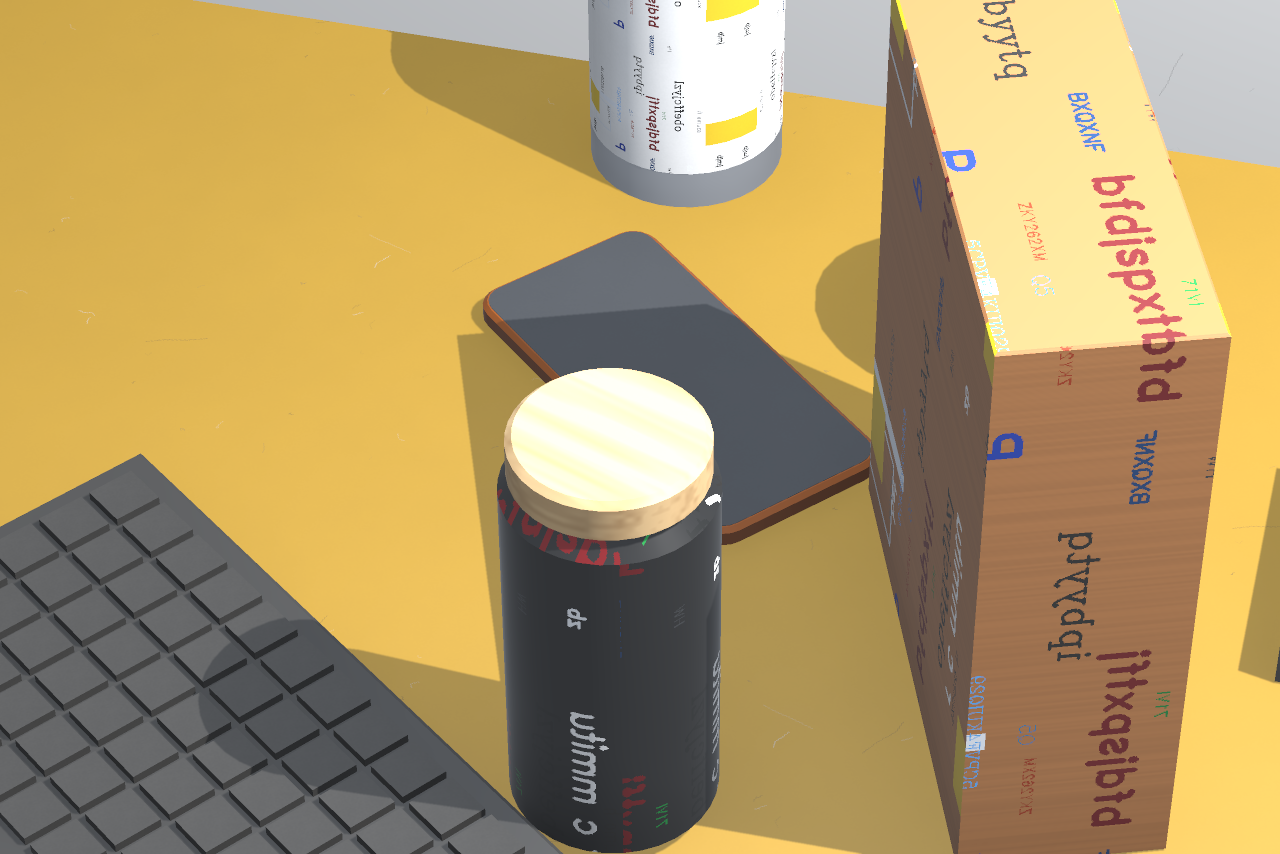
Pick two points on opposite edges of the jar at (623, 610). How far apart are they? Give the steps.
True size ≈ 6.2 cm
Edges: (502, 610), (720, 610)
Size in pixels = 720 - 502 = 218 px
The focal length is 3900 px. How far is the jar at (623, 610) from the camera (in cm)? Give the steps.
Depth = focal length · true size / size in pixels = 3900 · 6.2 / 218 = 110.9 cm
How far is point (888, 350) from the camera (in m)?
1.197
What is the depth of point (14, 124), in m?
1.411
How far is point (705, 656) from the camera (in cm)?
111.2
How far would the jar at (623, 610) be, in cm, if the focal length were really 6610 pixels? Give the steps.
Depth = focal length · true size / size in pixels = 6610 · 6.2 / 218 = 188.0 cm
